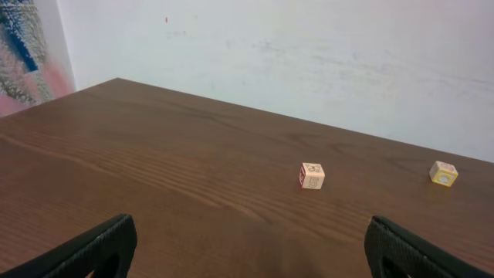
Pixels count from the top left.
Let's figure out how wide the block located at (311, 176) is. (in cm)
3.7
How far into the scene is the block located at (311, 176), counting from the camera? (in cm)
37.9
